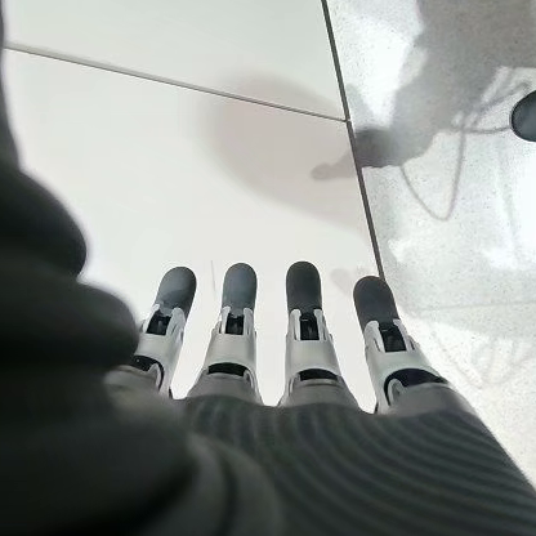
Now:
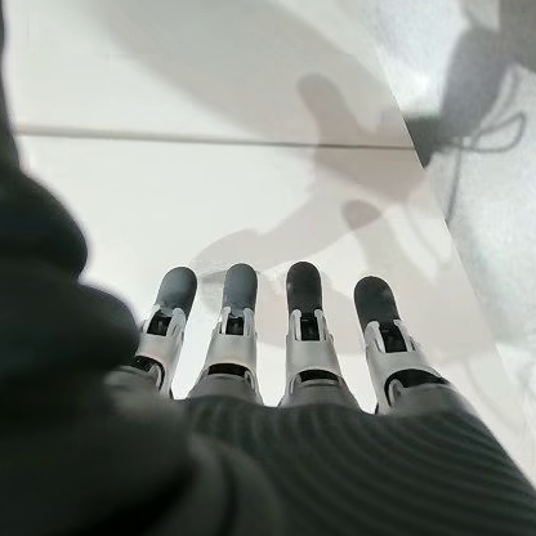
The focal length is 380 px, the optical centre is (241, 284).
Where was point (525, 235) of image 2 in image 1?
[436, 222]
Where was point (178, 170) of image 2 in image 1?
[42, 94]
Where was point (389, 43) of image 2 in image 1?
[345, 13]
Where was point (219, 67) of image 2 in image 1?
[116, 1]
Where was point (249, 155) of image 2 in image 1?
[134, 94]
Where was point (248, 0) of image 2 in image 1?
out of view
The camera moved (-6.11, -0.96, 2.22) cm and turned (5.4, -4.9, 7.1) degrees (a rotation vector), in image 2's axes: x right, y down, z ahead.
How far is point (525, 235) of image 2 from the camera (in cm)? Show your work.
In image 1: (436, 222)
Lens distortion: small
Without the rotation = (436, 222) rotated by (-5.4, 4.9, -7.1) degrees = (468, 230)
Parallax in x = 468 - 525 = -57 px
Pixels from centre = 468 - 241 = 227 px
Depth = (focal length · move right - pixels from centre · move ahead) / parallax = (380 · (-6.11) - 227 · 2.22) / (-57) = (-2321.8 - 503.94) / (-57) = -2825.74 / (-57) = 49.6 cm
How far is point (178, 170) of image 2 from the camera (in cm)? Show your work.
In image 1: (42, 94)
Lens distortion: small
Without the rotation = (42, 94) rotated by (-5.4, 4.9, -7.1) degrees = (70, 165)
Parallax in x = 70 - 178 = -108 px
Pixels from centre = 70 - 241 = -171 px
Depth = (focal length · move right - pixels from centre · move ahead) / parallax = (380 · (-6.11) - (-171) · 2.22) / (-108) = (-2321.8 - (-379.62)) / (-108) = -1942.18 / (-108) = 18.0 cm
